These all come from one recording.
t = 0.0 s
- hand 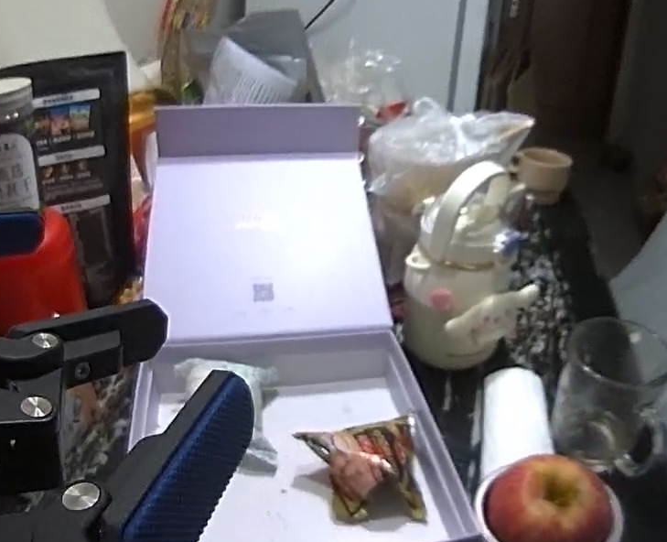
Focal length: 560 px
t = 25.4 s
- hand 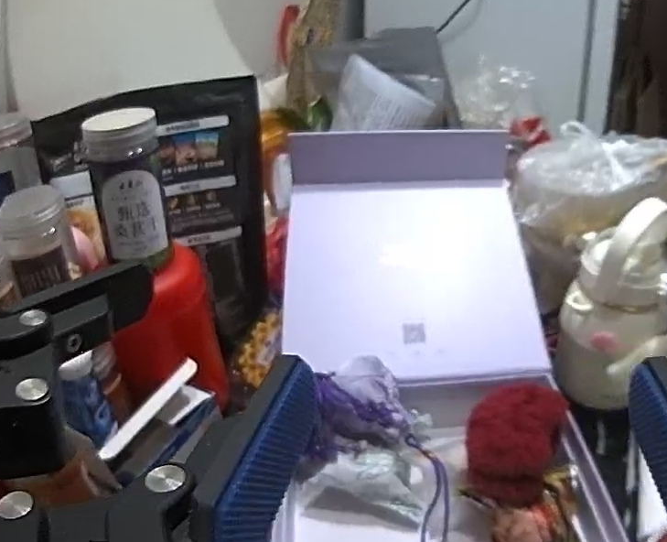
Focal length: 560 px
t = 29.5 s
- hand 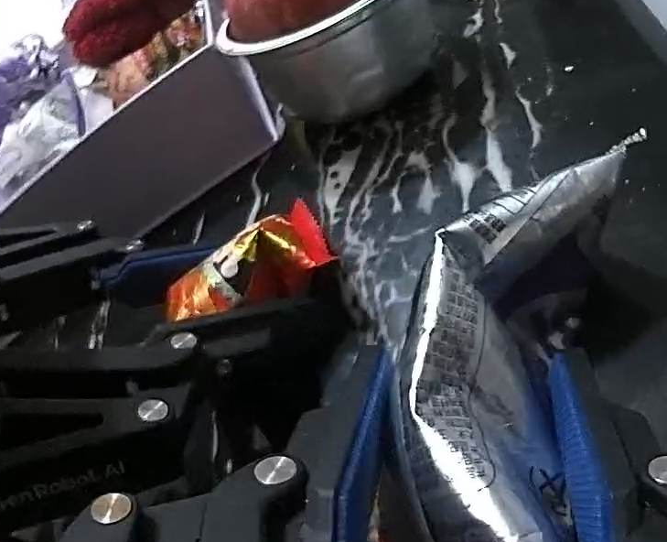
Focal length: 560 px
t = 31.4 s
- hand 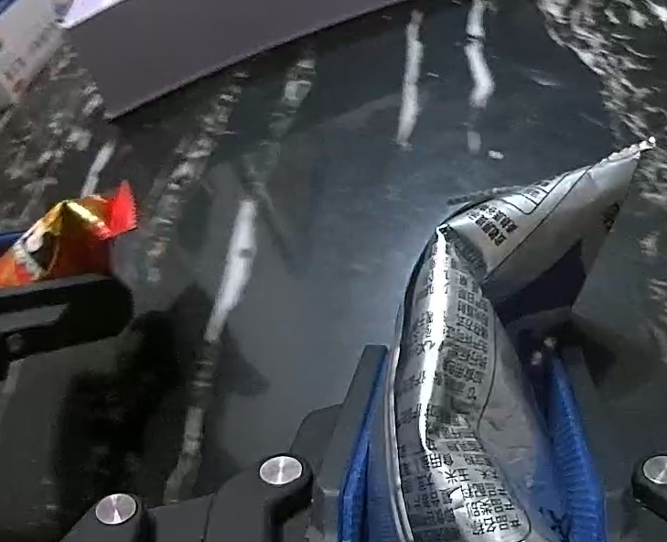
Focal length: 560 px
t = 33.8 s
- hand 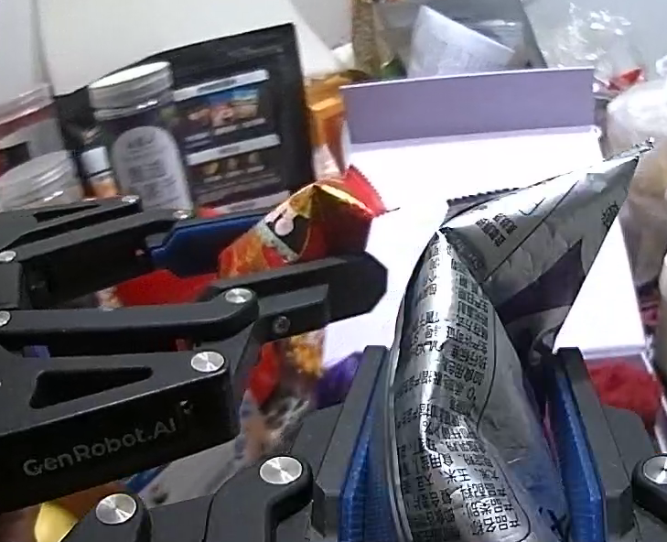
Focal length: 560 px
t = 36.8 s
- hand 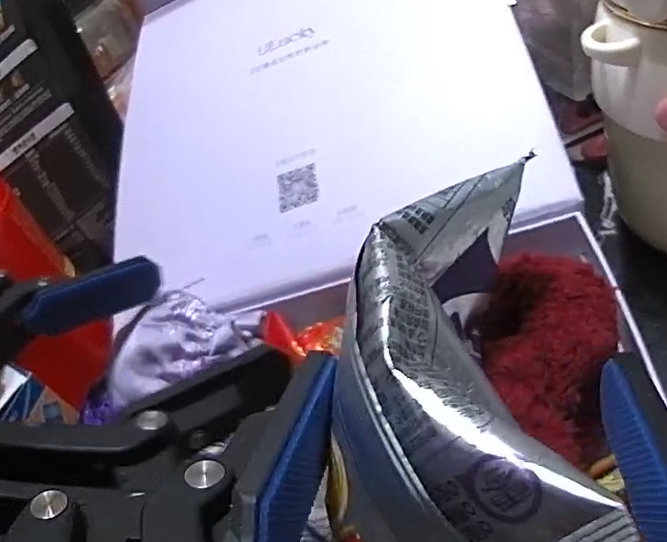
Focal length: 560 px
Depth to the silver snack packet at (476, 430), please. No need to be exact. 95 millimeters
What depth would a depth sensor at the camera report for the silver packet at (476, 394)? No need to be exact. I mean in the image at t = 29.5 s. 104 millimeters
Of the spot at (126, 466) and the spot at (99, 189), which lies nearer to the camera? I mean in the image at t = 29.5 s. The spot at (126, 466)
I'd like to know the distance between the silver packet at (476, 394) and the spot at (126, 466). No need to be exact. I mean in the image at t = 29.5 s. 74 millimeters
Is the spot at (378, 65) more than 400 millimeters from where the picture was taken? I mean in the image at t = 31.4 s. No
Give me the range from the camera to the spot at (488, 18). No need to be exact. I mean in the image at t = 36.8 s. 230 millimeters
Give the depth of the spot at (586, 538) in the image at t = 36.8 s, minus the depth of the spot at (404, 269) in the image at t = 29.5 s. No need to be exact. -100 millimeters
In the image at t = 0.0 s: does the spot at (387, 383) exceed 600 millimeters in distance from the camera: No
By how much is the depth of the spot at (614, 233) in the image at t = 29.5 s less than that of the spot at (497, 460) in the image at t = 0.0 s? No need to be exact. 251 millimeters
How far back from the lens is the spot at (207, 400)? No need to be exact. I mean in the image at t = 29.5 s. 143 millimeters
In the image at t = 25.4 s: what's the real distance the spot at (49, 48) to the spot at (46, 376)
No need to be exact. 509 millimeters
